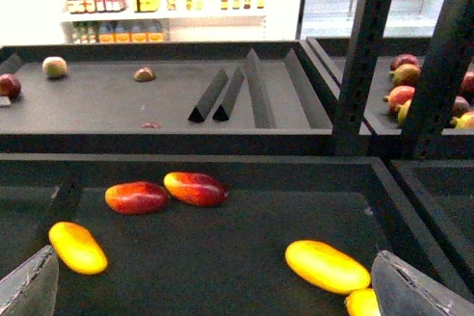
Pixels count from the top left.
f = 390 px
(1) Would a 1 inch slot accommodate the yellow fruit located at 329,269 widthwise?
Solution: No.
(2) Where along the depth axis is the lemon located at 361,302, counting from the camera?
Solution: 20.8 inches.
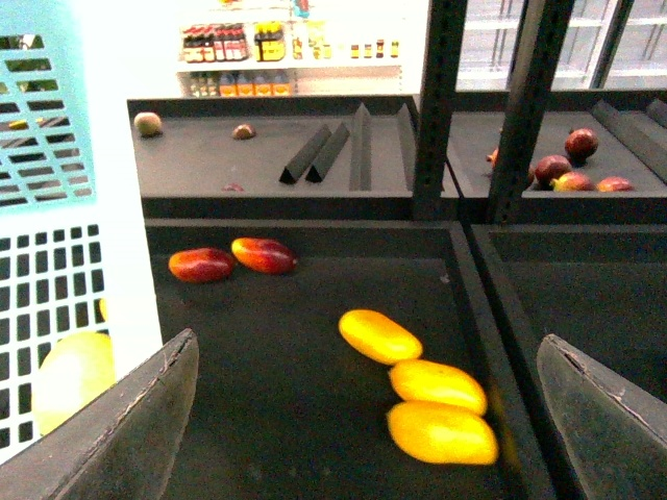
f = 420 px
(3) Where along the depth axis is the basket, counting from the camera?
Solution: 14.2 inches.
